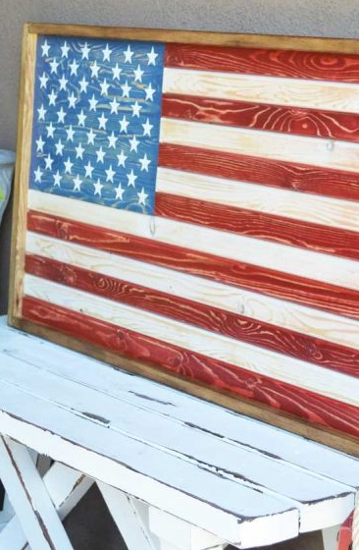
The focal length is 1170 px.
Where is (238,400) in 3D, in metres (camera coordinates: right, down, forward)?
(0.12, 0.25, 2.32)

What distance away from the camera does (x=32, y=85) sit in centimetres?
289

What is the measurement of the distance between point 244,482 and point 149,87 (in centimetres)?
98

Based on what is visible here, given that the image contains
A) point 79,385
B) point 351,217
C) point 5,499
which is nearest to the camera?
point 351,217

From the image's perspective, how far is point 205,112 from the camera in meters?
2.38

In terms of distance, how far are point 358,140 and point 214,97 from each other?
400 mm

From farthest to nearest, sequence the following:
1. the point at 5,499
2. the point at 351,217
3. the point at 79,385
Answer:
the point at 5,499 > the point at 79,385 > the point at 351,217

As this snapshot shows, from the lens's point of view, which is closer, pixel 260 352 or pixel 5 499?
pixel 260 352

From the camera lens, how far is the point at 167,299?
8.23ft

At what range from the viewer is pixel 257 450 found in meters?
2.09

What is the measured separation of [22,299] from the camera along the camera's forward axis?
117 inches

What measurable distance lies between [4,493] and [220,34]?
1488 millimetres

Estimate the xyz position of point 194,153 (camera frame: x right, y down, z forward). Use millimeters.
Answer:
(31, -249, 2417)

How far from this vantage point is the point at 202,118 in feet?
7.84

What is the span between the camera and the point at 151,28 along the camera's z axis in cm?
255

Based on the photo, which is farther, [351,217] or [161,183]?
[161,183]

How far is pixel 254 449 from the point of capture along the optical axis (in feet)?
6.86

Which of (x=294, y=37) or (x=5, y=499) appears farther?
(x=5, y=499)

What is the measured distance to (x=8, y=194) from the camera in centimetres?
319

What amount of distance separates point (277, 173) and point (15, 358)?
0.82 metres

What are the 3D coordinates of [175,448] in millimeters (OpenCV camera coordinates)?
(-8, 310, 2076)

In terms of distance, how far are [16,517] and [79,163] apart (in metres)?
0.85

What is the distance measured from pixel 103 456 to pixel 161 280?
1.91 ft
